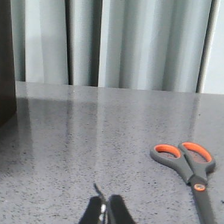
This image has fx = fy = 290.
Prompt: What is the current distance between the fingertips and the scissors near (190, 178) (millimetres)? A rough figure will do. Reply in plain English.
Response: 224 mm away.

